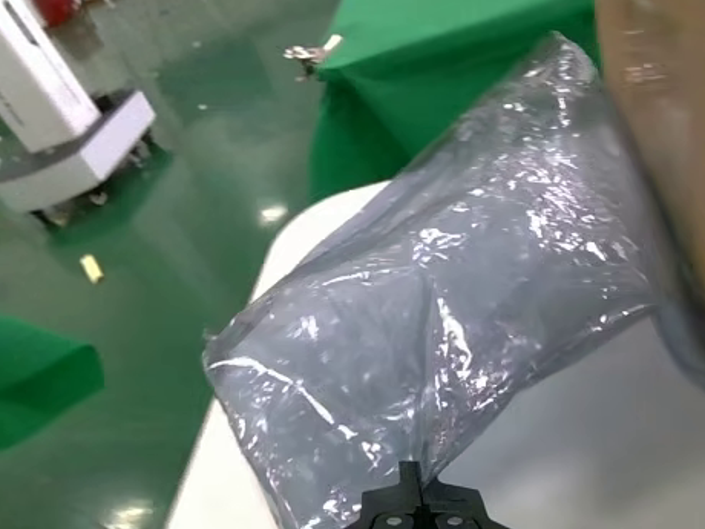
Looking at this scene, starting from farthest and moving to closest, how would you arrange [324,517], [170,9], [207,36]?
[170,9]
[207,36]
[324,517]

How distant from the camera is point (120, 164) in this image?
117.80 inches

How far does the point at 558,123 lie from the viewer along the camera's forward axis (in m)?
0.234

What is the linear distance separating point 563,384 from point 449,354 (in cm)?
12.1

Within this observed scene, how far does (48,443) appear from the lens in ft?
5.110

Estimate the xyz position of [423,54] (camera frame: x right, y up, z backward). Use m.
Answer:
(0.084, 0.245, -0.696)

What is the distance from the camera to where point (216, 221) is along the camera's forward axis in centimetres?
224.8

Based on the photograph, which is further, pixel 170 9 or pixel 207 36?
pixel 170 9

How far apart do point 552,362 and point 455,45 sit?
57.2 cm

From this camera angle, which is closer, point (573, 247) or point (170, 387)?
point (573, 247)

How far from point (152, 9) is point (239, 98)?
11.213 feet

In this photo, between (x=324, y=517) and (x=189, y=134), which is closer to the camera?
(x=324, y=517)

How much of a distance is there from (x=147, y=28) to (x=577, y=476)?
593.3 centimetres

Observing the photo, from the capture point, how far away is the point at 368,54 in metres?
0.716

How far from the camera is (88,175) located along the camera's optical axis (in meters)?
2.567

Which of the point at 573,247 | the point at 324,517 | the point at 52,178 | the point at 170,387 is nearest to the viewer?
the point at 324,517

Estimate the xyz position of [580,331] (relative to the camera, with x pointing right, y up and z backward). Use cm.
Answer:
(7.3, -2.2, -18.9)

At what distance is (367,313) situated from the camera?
202mm

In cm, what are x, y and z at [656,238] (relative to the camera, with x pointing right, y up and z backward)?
(10.6, 0.9, -20.2)

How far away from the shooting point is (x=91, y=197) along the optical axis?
8.926 ft

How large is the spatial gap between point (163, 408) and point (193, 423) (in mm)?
128

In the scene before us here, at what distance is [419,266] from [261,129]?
2686 millimetres

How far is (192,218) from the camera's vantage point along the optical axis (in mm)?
2330
